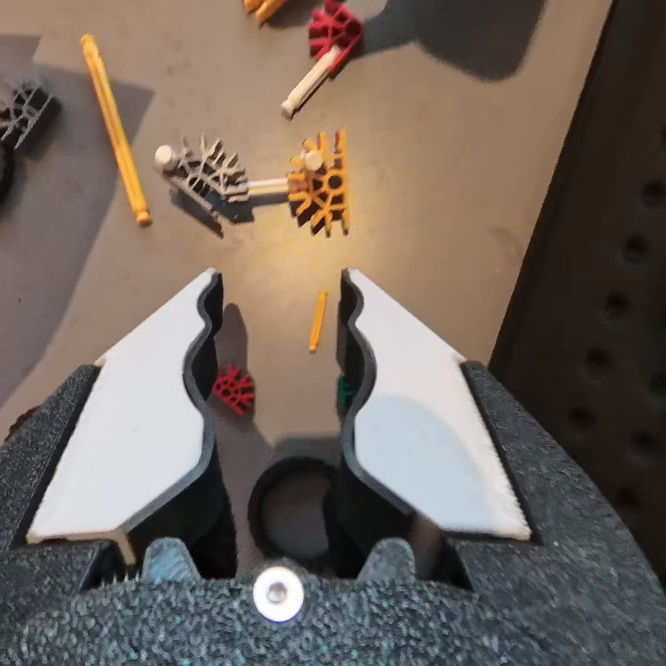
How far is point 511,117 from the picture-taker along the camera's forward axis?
18.7 cm

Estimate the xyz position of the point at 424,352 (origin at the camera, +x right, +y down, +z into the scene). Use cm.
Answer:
(2.0, 0.4, 10.0)

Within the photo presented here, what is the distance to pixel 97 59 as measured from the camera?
0.567 ft

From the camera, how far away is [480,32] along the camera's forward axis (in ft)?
0.613

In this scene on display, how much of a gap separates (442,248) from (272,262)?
0.236ft

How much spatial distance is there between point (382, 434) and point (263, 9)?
18.9 cm

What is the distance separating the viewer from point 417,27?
7.31 inches

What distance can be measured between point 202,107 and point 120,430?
159 mm

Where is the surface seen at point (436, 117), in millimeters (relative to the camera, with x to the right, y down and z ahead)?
(43, -92, 186)

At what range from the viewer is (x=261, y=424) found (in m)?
0.179

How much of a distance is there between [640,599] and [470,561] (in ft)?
0.067

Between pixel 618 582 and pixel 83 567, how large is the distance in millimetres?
71

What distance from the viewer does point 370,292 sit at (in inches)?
4.75

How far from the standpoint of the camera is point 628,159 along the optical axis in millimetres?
166

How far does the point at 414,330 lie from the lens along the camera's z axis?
0.349 feet

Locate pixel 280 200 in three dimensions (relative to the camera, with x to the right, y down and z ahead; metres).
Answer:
(-0.023, -0.058, 0.181)

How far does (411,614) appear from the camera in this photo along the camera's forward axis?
0.052 metres
